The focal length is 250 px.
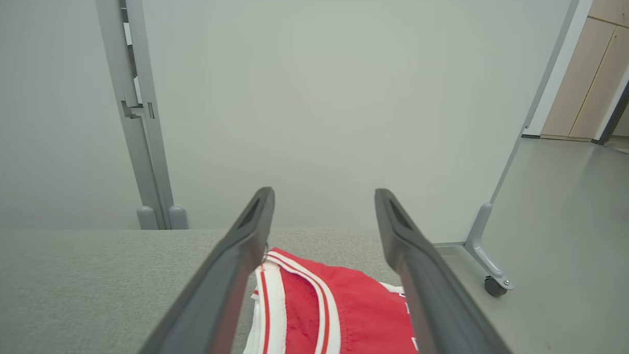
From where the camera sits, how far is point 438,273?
69mm

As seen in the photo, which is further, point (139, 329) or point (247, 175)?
point (247, 175)

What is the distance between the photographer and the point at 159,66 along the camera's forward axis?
0.51 meters

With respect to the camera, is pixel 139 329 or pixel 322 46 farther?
pixel 322 46

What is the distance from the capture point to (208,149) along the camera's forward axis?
1.946ft

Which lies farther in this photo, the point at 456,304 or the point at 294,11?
the point at 294,11

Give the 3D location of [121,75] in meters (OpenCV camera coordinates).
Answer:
(-0.388, -0.204, 0.497)

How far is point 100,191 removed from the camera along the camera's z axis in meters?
0.59

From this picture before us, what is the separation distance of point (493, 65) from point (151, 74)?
0.78 m

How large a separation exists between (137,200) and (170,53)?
36.0 centimetres

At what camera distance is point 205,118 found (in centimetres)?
56.1

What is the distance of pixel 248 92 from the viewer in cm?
55.2

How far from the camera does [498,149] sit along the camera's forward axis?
2.287 ft

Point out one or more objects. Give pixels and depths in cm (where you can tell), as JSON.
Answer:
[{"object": "garment", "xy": [326, 314], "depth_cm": 20.6}, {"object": "grey post", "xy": [140, 144], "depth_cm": 56.3}, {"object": "caster", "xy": [493, 278]}]

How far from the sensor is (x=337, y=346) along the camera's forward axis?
0.612 ft

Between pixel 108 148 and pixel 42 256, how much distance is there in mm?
305

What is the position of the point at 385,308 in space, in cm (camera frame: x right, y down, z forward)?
(6.3, 11.7, 22.5)

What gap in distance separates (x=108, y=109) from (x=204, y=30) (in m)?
0.26
